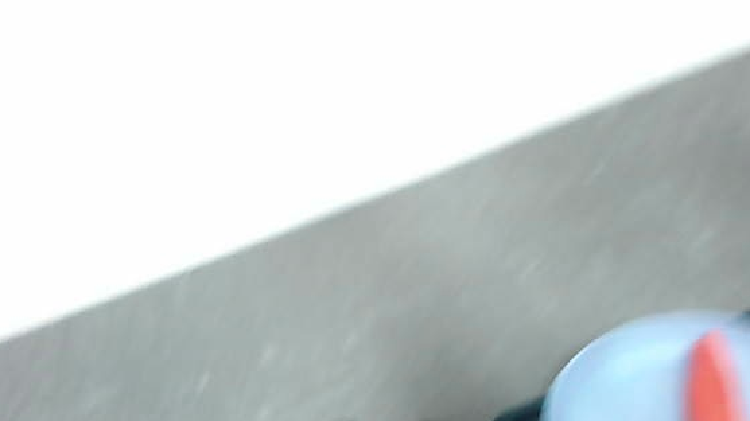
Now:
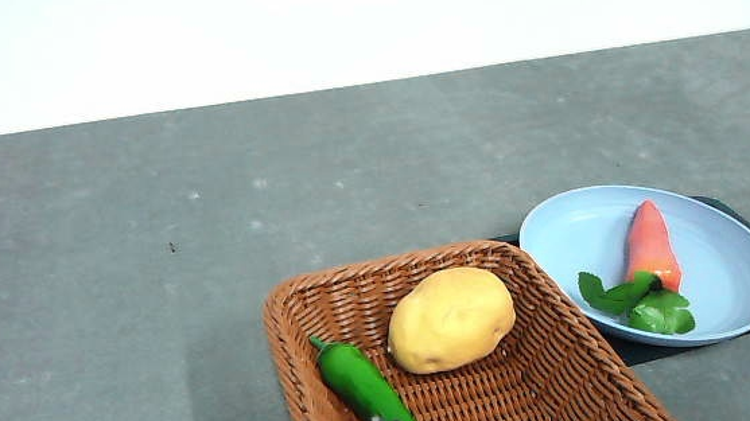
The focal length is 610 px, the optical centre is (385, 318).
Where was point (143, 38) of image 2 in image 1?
[139, 214]
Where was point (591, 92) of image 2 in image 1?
[630, 156]
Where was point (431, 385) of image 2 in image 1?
out of view
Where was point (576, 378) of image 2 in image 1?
out of view
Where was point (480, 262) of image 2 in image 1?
out of view
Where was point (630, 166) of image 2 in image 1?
[683, 263]
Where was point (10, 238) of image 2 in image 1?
out of view
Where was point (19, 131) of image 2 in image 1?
[45, 322]
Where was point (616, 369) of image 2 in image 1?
out of view
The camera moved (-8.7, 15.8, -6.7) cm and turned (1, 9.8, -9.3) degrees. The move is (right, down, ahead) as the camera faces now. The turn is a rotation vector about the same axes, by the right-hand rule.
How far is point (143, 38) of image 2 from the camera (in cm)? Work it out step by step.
Match in image 1: (139, 214)
Lens distortion: small
Without the rotation = (139, 214) rotated by (-1, -9.8, 9.3) degrees = (31, 166)
Parallax in y = 166 - 38 = 128 px
Pixels from centre = 166 - 318 = -152 px
Depth = (focal length · move down - pixels from centre · move ahead) / parallax = (610 · 15.8 - (-152) · (-6.7)) / 128 = (9638 - 1018.4) / 128 = 8619.6 / 128 = 67.3 cm
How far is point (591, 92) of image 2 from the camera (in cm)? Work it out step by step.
Match in image 1: (630, 156)
Lens distortion: small
Without the rotation = (630, 156) rotated by (-1, -9.8, 9.3) degrees = (536, 207)
Parallax in y = 207 - 92 = 115 px
Pixels from centre = 207 - 318 = -111 px
Depth = (focal length · move down - pixels from centre · move ahead) / parallax = (610 · 15.8 - (-111) · (-6.7)) / 115 = (9638 - 743.7) / 115 = 8894.3 / 115 = 77.3 cm
